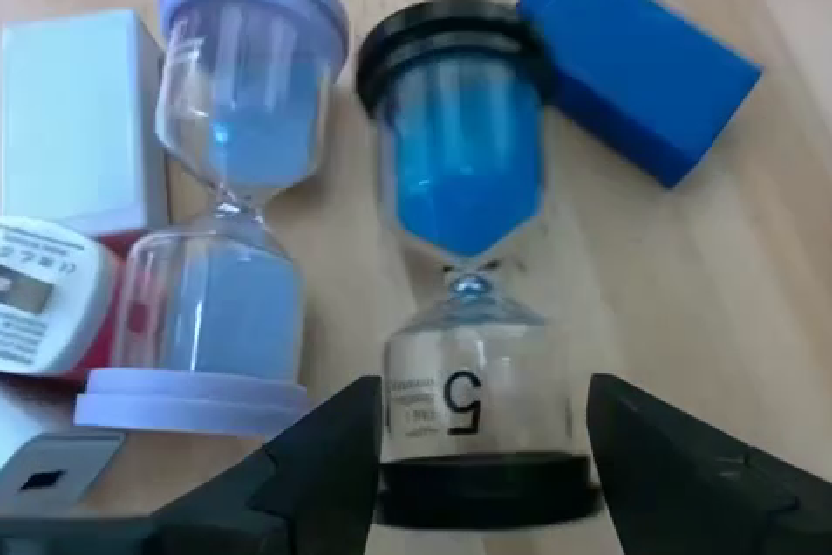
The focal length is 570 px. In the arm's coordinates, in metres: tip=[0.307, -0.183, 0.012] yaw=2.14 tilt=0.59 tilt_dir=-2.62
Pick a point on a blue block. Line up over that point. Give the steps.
Blue block: at (634, 74)
Spot straight below the gripper: (489, 397)
Offset right in the image ≈ 0.038 m
Offset up in the image ≈ 0.080 m
Image right, in the arm's axes = (cos(yaw), sin(yaw)) = (cos(2.14), sin(2.14)) = (-0.539, 0.842)
Image up, in the arm's axes = (-sin(yaw), cos(yaw)) = (-0.842, -0.539)
Move = offset right × image right + offset up × image up = 0.038 × (-0.539, 0.842) + 0.080 × (-0.842, -0.539) = (-0.088, -0.011) m
Target = tip + move = (0.307, -0.183) + (-0.088, -0.011) = (0.219, -0.194) m
Length of the move = √((-0.088)² + (-0.011)²) = 0.089 m
Lined up already (within 0.02 m)? 0.089 ≥ 0.02, so no
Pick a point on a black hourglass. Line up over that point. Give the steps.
Black hourglass: at (468, 294)
Spot straight below the gripper: (489, 397)
Offset right in the image ≈ -0.005 m
Offset up in the image ≈ 0.020 m
Image right, in the arm's axes = (cos(yaw), sin(yaw)) = (cos(2.14), sin(2.14)) = (-0.539, 0.842)
Image up, in the arm's axes = (-sin(yaw), cos(yaw)) = (-0.842, -0.539)
Move = offset right × image right + offset up × image up = -0.005 × (-0.539, 0.842) + 0.020 × (-0.842, -0.539) = (-0.014, -0.015) m
Target = tip + move = (0.307, -0.183) + (-0.014, -0.015) = (0.293, -0.198) m
Length of the move = √((-0.014)² + (-0.015)²) = 0.021 m
Lined up already (within 0.02 m)? 0.021 ≥ 0.02, so no
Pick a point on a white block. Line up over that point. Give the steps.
White block: at (81, 119)
Spot straight below the gripper: (489, 397)
Offset right in the image ≈ -0.095 m
Offset up in the image ≈ 0.065 m
Image right, in the arm's axes = (cos(yaw), sin(yaw)) = (cos(2.14), sin(2.14)) = (-0.539, 0.842)
Image up, in the arm's axes = (-sin(yaw), cos(yaw)) = (-0.842, -0.539)
Move = offset right × image right + offset up × image up = -0.095 × (-0.539, 0.842) + 0.065 × (-0.842, -0.539) = (-0.004, -0.115) m
Target = tip + move = (0.307, -0.183) + (-0.004, -0.115) = (0.303, -0.298) m
Length of the move = √((-0.004)² + (-0.115)²) = 0.115 m
Lined up already (within 0.02 m)? 0.115 ≥ 0.02, so no
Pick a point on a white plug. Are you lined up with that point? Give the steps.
White plug: at (6, 302)
Spot straight below the gripper: (489, 397)
Offset right in the image ≈ -0.090 m
Offset up in the image ≈ 0.016 m
Image right, in the arm's axes = (cos(yaw), sin(yaw)) = (cos(2.14), sin(2.14)) = (-0.539, 0.842)
Image up, in the arm's axes = (-sin(yaw), cos(yaw)) = (-0.842, -0.539)
Move = offset right × image right + offset up × image up = -0.090 × (-0.539, 0.842) + 0.016 × (-0.842, -0.539) = (0.035, -0.084) m
Target = tip + move = (0.307, -0.183) + (0.035, -0.084) = (0.342, -0.267) m
Length of the move = √(0.035² + (-0.084)²) = 0.091 m
Lined up (within 0.02 m)? 0.091 ≥ 0.02, so no
